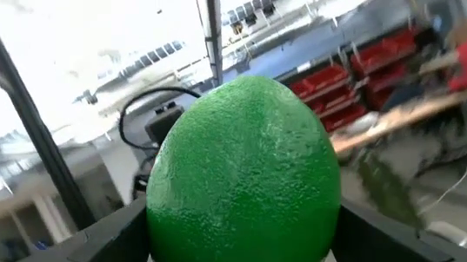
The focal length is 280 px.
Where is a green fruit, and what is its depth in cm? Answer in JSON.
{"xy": [244, 186], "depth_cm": 7.7}
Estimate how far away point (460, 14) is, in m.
3.888
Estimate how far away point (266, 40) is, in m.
4.672
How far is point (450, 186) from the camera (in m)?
2.472
